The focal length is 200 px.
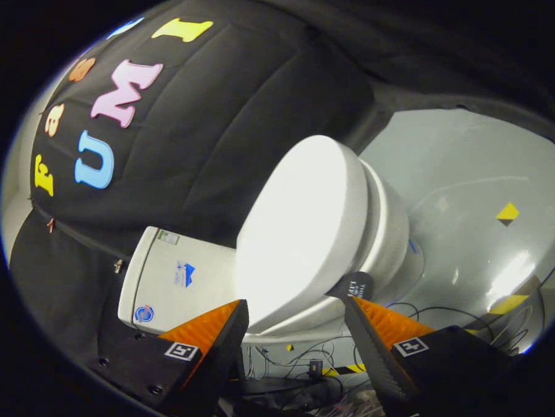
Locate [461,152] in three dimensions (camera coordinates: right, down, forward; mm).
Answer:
(575, -224, 416)

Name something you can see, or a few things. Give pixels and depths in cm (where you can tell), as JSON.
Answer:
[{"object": "white tank", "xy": [169, 276], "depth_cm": 44.2}, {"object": "pale glossy floor", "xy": [482, 174]}]

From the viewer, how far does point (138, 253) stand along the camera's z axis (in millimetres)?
450

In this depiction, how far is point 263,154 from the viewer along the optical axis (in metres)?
0.833

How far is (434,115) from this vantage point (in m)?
0.531

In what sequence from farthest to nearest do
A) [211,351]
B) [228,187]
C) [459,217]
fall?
[228,187] > [459,217] > [211,351]

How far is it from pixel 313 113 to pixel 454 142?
22.39 inches

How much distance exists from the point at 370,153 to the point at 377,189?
0.676 metres

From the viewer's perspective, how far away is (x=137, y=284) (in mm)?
376

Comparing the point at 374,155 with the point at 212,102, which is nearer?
the point at 212,102

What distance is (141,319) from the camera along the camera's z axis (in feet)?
1.019

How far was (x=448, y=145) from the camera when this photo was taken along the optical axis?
46.2cm

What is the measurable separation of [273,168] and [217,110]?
1.265 ft

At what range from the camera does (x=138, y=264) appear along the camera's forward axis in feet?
1.391

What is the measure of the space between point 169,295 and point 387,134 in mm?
1030

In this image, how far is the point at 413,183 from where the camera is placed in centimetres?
56.0

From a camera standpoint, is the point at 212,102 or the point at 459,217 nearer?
the point at 459,217

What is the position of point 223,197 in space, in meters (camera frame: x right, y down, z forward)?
(-0.255, -0.060, 0.924)
